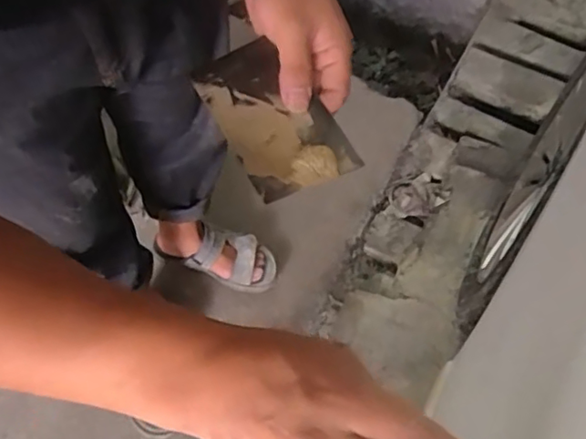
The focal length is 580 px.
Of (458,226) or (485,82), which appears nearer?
(458,226)

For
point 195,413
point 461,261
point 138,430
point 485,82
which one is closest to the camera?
point 195,413

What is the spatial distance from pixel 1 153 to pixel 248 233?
2.043ft

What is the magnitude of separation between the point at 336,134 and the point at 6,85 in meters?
0.335

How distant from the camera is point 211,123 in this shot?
85.8cm

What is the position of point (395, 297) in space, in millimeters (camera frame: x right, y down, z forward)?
(201, 154, 1139)

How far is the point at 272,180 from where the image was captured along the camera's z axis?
398 millimetres

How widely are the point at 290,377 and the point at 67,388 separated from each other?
0.115m

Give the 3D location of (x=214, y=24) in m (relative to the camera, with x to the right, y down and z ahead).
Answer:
(-0.097, -0.243, 0.724)

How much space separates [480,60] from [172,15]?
984mm

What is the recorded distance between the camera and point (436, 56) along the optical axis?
62.95 inches

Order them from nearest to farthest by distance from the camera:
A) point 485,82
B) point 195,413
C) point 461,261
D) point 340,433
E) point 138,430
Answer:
1. point 340,433
2. point 195,413
3. point 138,430
4. point 461,261
5. point 485,82

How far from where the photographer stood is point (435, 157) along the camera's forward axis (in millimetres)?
1292

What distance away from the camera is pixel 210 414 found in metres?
0.273

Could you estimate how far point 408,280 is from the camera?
45.32 inches

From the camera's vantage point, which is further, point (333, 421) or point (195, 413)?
point (195, 413)

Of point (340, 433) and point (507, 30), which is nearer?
point (340, 433)

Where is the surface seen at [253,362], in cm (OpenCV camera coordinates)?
(-1.8, 6.7, 27.3)

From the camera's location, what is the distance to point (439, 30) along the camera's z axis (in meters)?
1.599

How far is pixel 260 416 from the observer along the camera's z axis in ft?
0.850

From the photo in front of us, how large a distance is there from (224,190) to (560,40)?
906mm

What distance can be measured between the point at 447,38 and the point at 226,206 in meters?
0.833

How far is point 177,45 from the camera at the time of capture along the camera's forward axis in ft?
2.174
